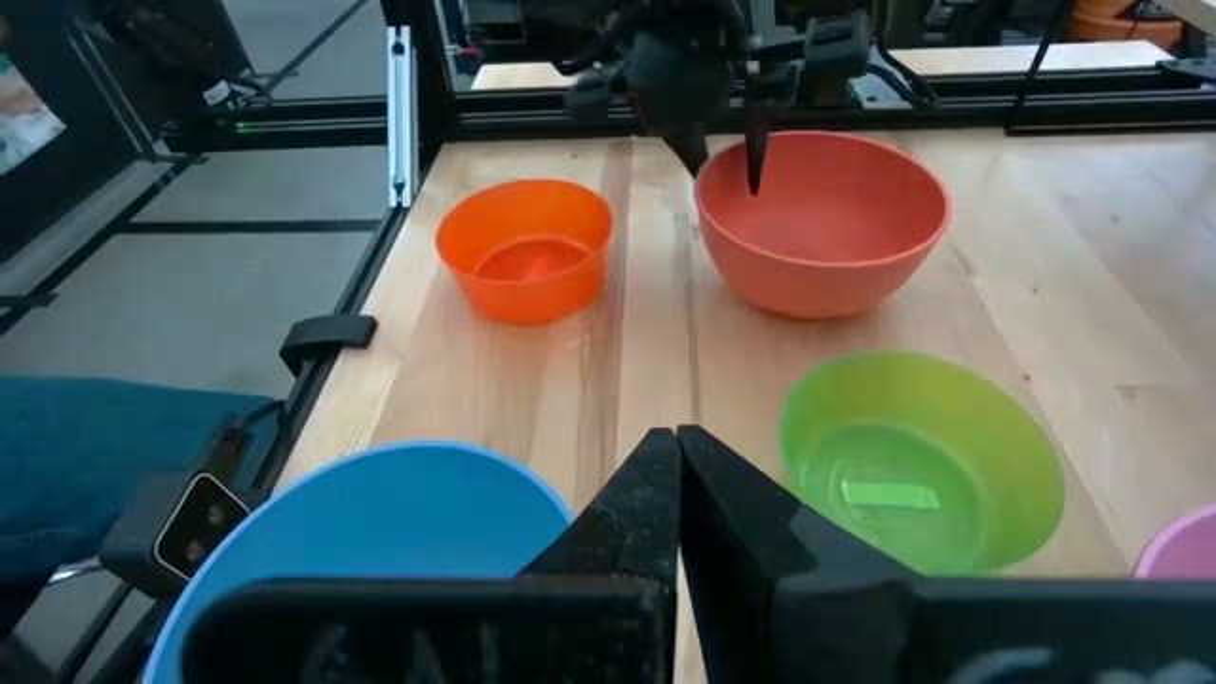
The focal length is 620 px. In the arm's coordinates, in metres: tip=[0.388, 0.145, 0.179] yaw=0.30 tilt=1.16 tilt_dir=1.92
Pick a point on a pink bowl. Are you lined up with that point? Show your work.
Pink bowl: pixel (1180, 551)
Where the gripper would land if lowered straight down: below the picture
Error right in the picture ≈ 0.171 m
Error up in the picture ≈ 0.036 m
Picture right, in the arm's axes = (cos(yaw), sin(yaw)) = (cos(0.30), sin(0.30)) = (0.955, 0.296)
Picture up, in the arm's axes = (-sin(yaw), cos(yaw)) = (-0.296, 0.955)
Move = error right × picture right + error up × picture up = 0.171 × (0.955, 0.296) + 0.036 × (-0.296, 0.955) = (0.153, 0.085) m
New position = tip + move = (0.388, 0.145) + (0.153, 0.085) = (0.541, 0.230) m
Length of the move = √(0.153² + 0.085²) = 0.175 m
Lined up (within 0.02 m)? 0.175 ≥ 0.02, so no
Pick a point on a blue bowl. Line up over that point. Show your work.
Blue bowl: pixel (424, 510)
Where the gripper would land if lowered straight down: below the picture
Error right in the picture ≈ -0.106 m
Error up in the picture ≈ 0.073 m
Picture right, in the arm's axes = (cos(yaw), sin(yaw)) = (cos(0.30), sin(0.30)) = (0.955, 0.296)
Picture up, in the arm's axes = (-sin(yaw), cos(yaw)) = (-0.296, 0.955)
Move = error right × picture right + error up × picture up = -0.106 × (0.955, 0.296) + 0.073 × (-0.296, 0.955) = (-0.123, 0.038) m
New position = tip + move = (0.388, 0.145) + (-0.123, 0.038) = (0.265, 0.183) m
Length of the move = √((-0.123)² + 0.038²) = 0.129 m
Lined up already (within 0.02 m)? 0.129 ≥ 0.02, so no
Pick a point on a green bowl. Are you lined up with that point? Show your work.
Green bowl: pixel (918, 455)
Where the gripper would land if lowered straight down: below the picture
Error right in the picture ≈ 0.125 m
Error up in the picture ≈ 0.119 m
Picture right, in the arm's axes = (cos(yaw), sin(yaw)) = (cos(0.30), sin(0.30)) = (0.955, 0.296)
Picture up, in the arm's axes = (-sin(yaw), cos(yaw)) = (-0.296, 0.955)
Move = error right × picture right + error up × picture up = 0.125 × (0.955, 0.296) + 0.119 × (-0.296, 0.955) = (0.084, 0.151) m
New position = tip + move = (0.388, 0.145) + (0.084, 0.151) = (0.472, 0.296) m
Length of the move = √(0.084² + 0.151²) = 0.173 m
Lined up (within 0.02 m)? 0.173 ≥ 0.02, so no
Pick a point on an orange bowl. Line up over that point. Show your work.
Orange bowl: pixel (821, 244)
Where the gripper would land if lowered straight down: below the picture
Error right in the picture ≈ 0.114 m
Error up in the picture ≈ 0.283 m
Picture right, in the arm's axes = (cos(yaw), sin(yaw)) = (cos(0.30), sin(0.30)) = (0.955, 0.296)
Picture up, in the arm's axes = (-sin(yaw), cos(yaw)) = (-0.296, 0.955)
Move = error right × picture right + error up × picture up = 0.114 × (0.955, 0.296) + 0.283 × (-0.296, 0.955) = (0.025, 0.304) m
New position = tip + move = (0.388, 0.145) + (0.025, 0.304) = (0.413, 0.449) m
Length of the move = √(0.025² + 0.304²) = 0.305 m
Lined up already (within 0.02 m)? 0.305 ≥ 0.02, so no
